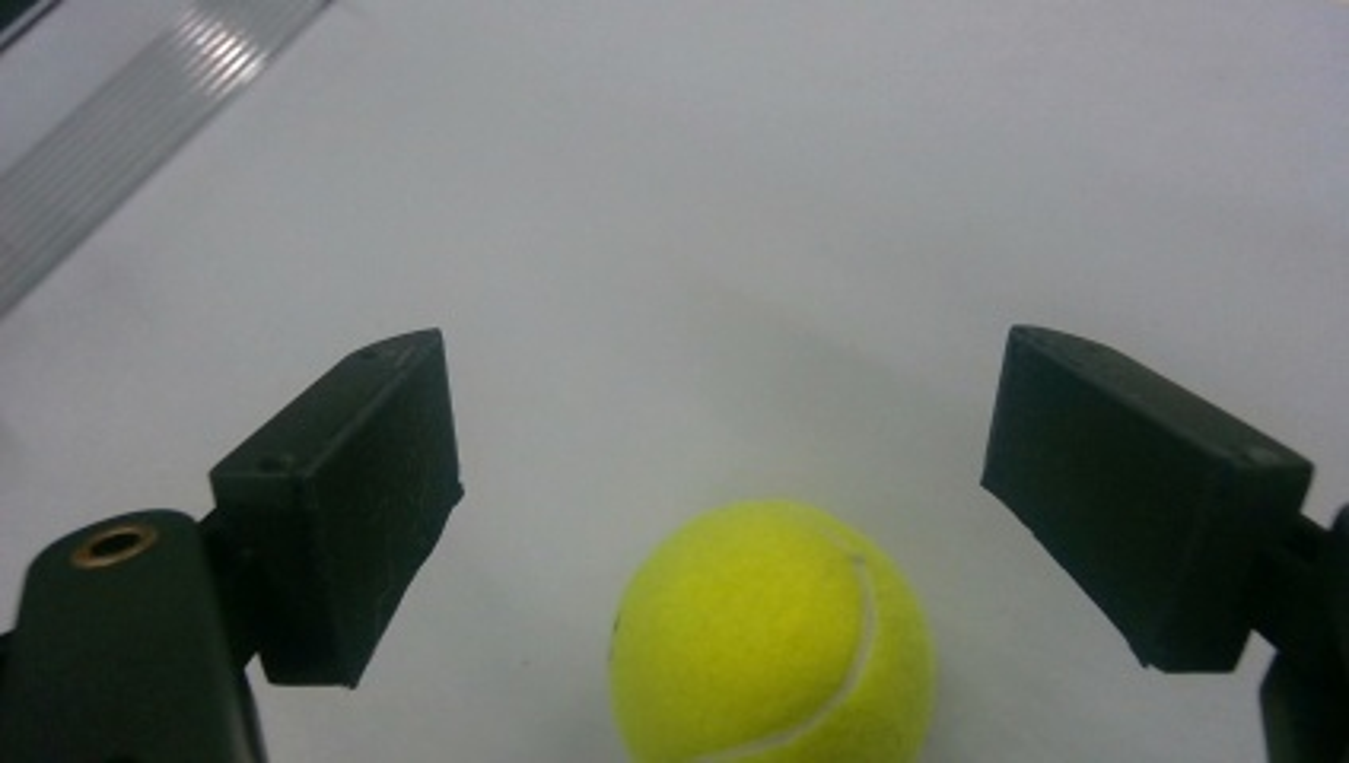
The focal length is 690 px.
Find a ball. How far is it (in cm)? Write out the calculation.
Position in the image: (774, 634)
Edge pixels: (615, 631), (927, 631)
Size in the image = 927 - 615 = 312 px
True size ≈ 5.9 cm
Distance = focal length * true size / size in the image = 690 * 5.9 / 312 = 13.0 cm
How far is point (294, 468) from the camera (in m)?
0.066
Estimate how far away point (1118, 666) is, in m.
0.158
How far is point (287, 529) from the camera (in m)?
0.066
